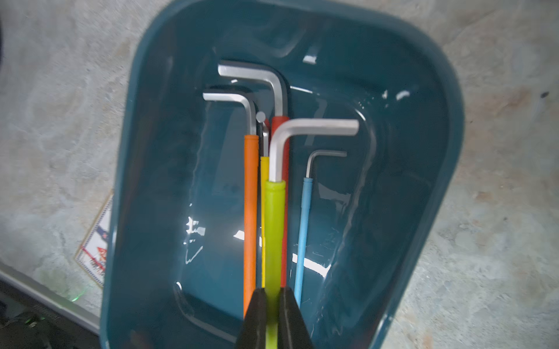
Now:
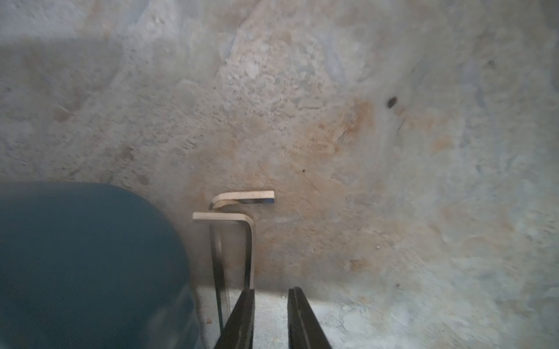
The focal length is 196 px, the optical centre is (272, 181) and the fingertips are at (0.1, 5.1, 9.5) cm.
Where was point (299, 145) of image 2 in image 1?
[474, 105]
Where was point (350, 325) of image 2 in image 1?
[459, 240]
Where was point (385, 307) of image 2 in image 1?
[491, 232]
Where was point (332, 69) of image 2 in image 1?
[515, 65]
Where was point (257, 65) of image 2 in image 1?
[469, 49]
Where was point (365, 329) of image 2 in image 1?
[469, 247]
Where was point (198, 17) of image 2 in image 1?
[444, 13]
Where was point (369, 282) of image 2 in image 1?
[485, 211]
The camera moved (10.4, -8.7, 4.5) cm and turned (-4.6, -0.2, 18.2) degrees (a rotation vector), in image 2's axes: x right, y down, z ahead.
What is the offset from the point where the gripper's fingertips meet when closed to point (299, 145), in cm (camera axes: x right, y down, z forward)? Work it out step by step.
Same point in image 1: (474, 105)
Lens distortion: small
Corrected for the turn = (474, 105) rotated by (4.6, 0.2, -18.2) degrees = (447, 23)
Shift in x = 447 - 299 = 148 px
Pixels from centre = 447 - 272 = 175 px
Depth = (focal length * move right - pixels from centre * move ahead) / shift = (196 * 10.4 - 175 * 4.5) / 148 = (2038.4 - 787.5) / 148 = 1250.9 / 148 = 8.5 cm
Right of the camera = (x - centre x) * depth / focal length = (299 - 272) * 8.5 / 196 = 1.2 cm
Down from the camera = (y - centre y) * depth / focal length = (145 - 181) * 8.5 / 196 = -1.6 cm
Offset = (right, down, depth) - fingertips = (1.2, -1.6, 8.5) - (0.1, 5.1, 9.5) = (1.1, -6.7, -1.0) cm
Between the fingers? no
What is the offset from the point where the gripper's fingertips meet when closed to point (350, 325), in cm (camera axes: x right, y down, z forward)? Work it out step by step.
Same point in image 1: (459, 240)
Lens distortion: small
Corrected for the turn = (459, 240) rotated by (4.6, 0.2, -18.2) degrees = (465, 163)
Shift in y = 163 - 325 = -162 px
Pixels from centre = 163 - 181 = -18 px
Depth = (focal length * move down - pixels from centre * move ahead) / shift = (196 * (-8.7) - (-18) * 4.5) / (-162) = (-1705.2 - (-81)) / (-162) = -1624.2 / (-162) = 10.0 cm
Right of the camera: about 4.0 cm
Down from the camera: about 6.8 cm
Offset = (right, down, depth) - fingertips = (4.0, 6.8, 10.0) - (0.1, 5.1, 9.5) = (3.9, 1.7, 0.5) cm
Between the fingers? no
